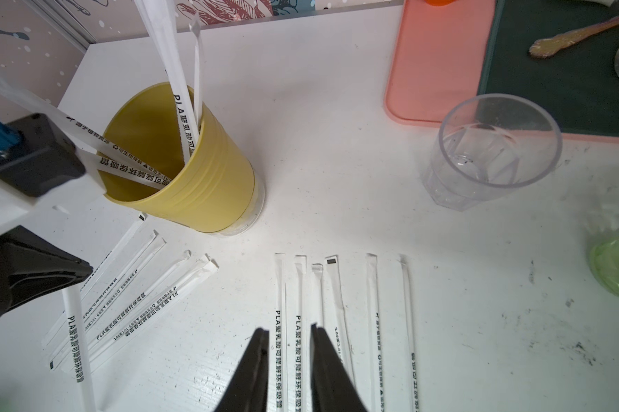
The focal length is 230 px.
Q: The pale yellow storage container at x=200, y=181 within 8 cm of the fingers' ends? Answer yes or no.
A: No.
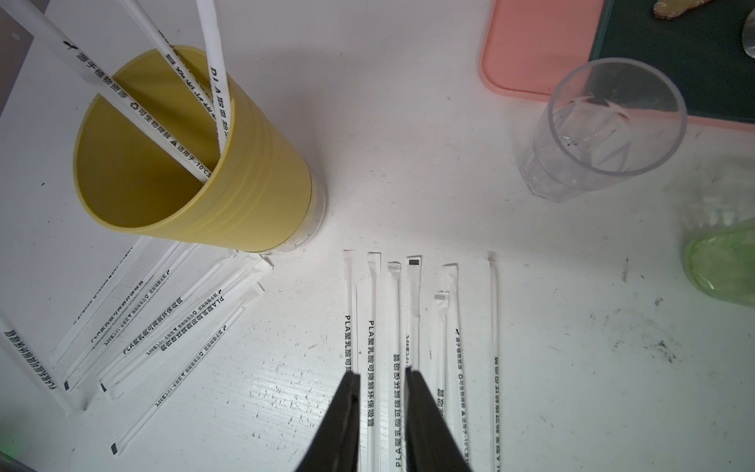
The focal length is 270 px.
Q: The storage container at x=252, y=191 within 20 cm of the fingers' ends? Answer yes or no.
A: Yes.
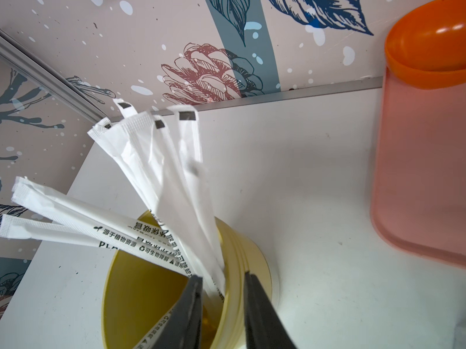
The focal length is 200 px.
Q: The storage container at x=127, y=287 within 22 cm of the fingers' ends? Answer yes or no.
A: Yes.
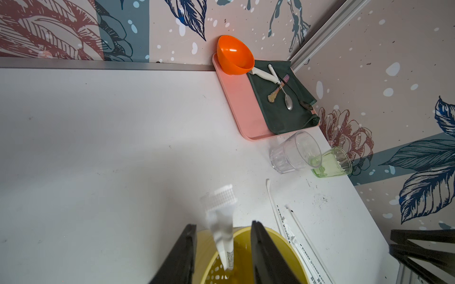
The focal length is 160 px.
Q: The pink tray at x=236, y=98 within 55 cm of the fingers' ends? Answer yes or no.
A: Yes.
